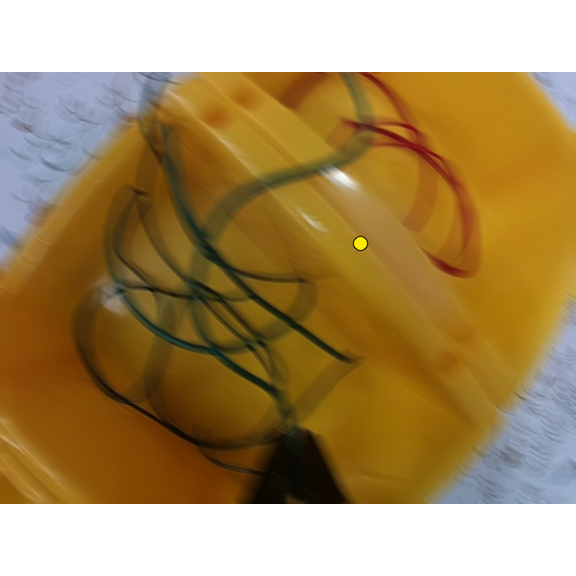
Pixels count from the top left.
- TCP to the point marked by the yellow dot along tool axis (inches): 0.2
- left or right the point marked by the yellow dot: right
